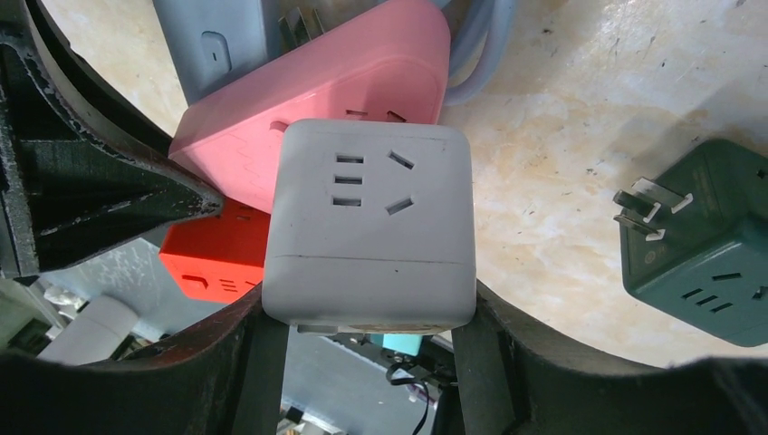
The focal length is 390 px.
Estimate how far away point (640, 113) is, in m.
0.16
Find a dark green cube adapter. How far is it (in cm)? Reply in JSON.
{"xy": [703, 250], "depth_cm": 13.9}
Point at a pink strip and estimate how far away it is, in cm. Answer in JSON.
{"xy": [345, 100], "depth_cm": 13.8}
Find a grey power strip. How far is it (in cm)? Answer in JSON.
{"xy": [217, 45], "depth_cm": 16.4}
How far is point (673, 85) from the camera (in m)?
0.15
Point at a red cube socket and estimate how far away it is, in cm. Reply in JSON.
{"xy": [213, 260], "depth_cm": 19.6}
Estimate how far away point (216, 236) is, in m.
0.20
